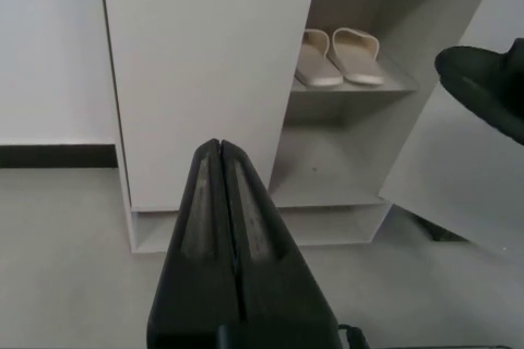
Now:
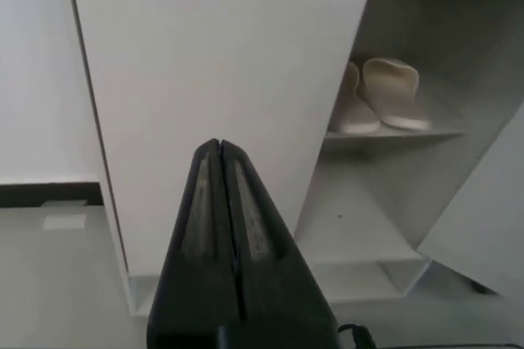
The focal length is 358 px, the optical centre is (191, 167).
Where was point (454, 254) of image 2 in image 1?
[408, 197]
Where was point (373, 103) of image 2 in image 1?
[340, 64]
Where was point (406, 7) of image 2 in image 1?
out of view
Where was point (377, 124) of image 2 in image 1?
[340, 79]
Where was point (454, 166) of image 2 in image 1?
[407, 118]
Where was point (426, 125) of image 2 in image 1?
[382, 82]
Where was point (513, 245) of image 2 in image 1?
[453, 185]
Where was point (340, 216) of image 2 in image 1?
[313, 170]
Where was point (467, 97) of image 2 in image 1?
[417, 59]
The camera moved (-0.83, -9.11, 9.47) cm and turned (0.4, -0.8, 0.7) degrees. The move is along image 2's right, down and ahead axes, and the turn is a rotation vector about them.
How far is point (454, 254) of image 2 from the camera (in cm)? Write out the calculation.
Match in image 1: (408, 197)
Lens distortion: small
With the camera's turn undone = (408, 197) rotated by (-0.4, 0.8, -0.7) degrees = (415, 197)
Shift in y = 197 − 254 = -57 px
Pixels from centre = 197 − 167 = 30 px
Depth = (focal length × move down − pixels from centre × move ahead) ÷ shift = (358 × (-9.11) − 30 × 9.47) ÷ (-57) = (-3261.38 − 284.1) ÷ (-57) = -3545.48 ÷ (-57) = 62.2 cm
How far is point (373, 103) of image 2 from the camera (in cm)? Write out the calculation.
Match in image 1: (340, 64)
Lens distortion: small
With the camera's turn undone = (340, 64) rotated by (-0.4, 0.8, -0.7) degrees = (344, 64)
Shift in y = 64 − 103 = -39 px
Pixels from centre = 64 − 167 = -103 px
Depth = (focal length × move down − pixels from centre × move ahead) ÷ shift = (358 × (-9.11) − (-103) × 9.47) ÷ (-39) = (-3261.38 − (-975.41)) ÷ (-39) = -2285.97 ÷ (-39) = 58.6 cm
